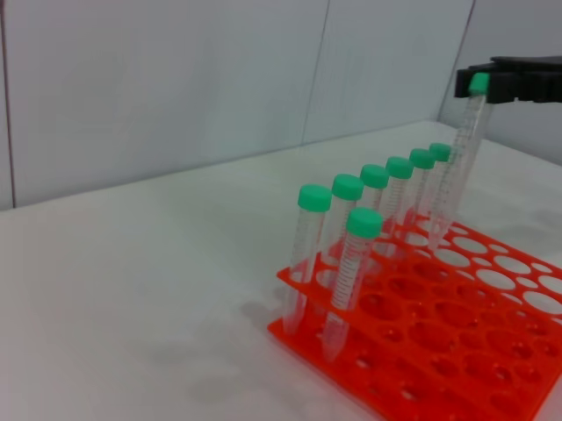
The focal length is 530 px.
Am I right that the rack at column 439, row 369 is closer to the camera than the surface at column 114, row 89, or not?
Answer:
yes
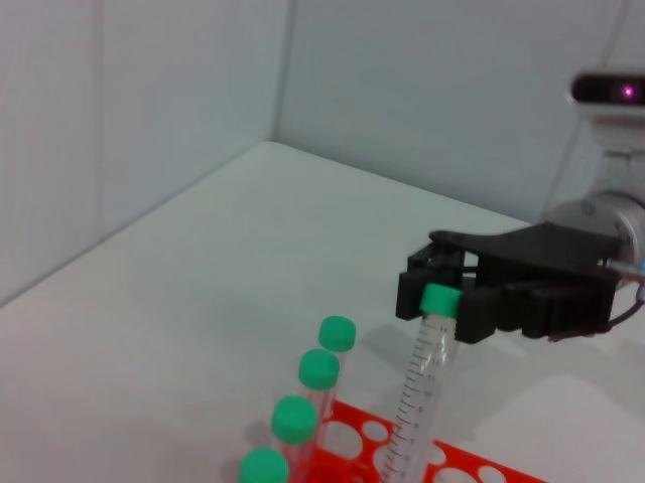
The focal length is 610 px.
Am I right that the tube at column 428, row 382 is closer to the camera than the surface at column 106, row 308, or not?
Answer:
yes
